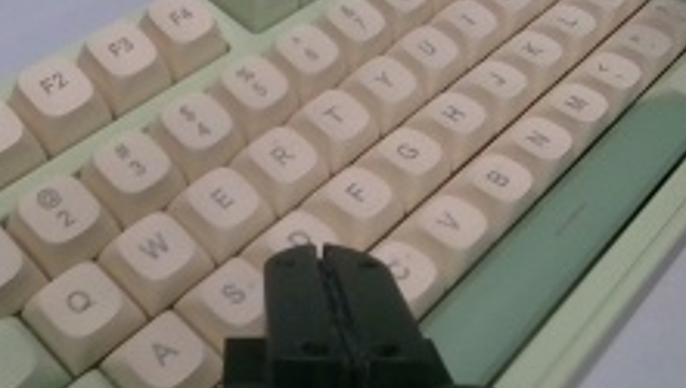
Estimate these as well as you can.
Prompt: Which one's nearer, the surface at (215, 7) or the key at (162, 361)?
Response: key at (162, 361)

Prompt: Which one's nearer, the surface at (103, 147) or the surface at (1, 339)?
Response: surface at (1, 339)

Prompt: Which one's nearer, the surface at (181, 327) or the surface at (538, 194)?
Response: surface at (181, 327)

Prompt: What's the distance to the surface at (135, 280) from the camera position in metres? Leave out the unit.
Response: 0.130

